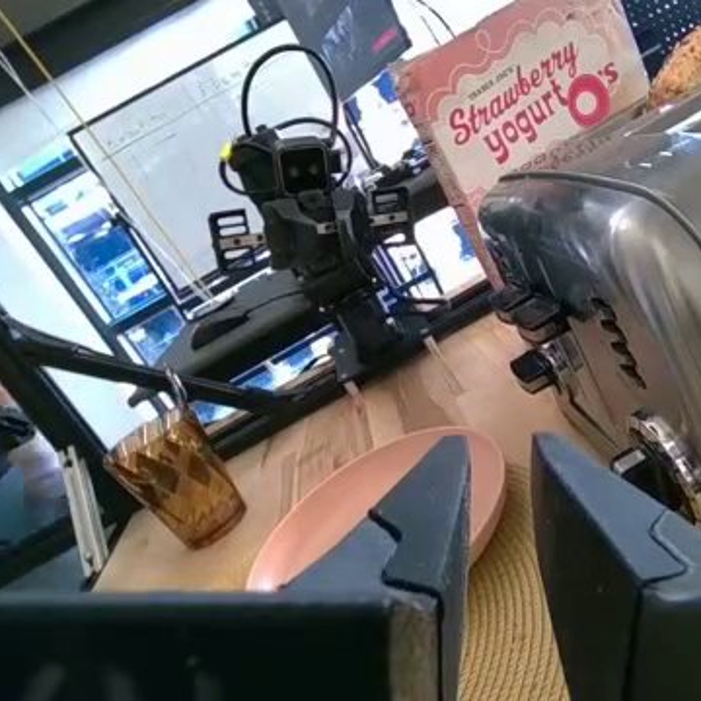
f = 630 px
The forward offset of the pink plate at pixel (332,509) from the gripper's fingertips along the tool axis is 30.6 cm.
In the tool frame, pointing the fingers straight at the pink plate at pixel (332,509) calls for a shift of 9.3 cm left and 22.0 cm down.
